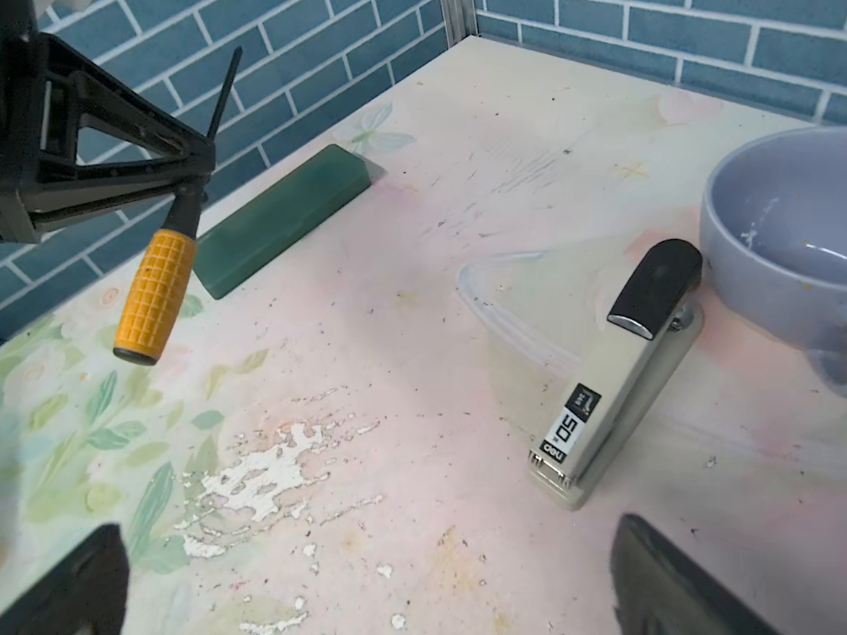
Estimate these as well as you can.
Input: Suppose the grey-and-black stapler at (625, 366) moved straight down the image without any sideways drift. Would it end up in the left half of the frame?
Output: no
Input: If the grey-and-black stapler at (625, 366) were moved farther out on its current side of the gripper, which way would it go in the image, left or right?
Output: right
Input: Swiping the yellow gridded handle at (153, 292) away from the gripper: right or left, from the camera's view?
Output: left
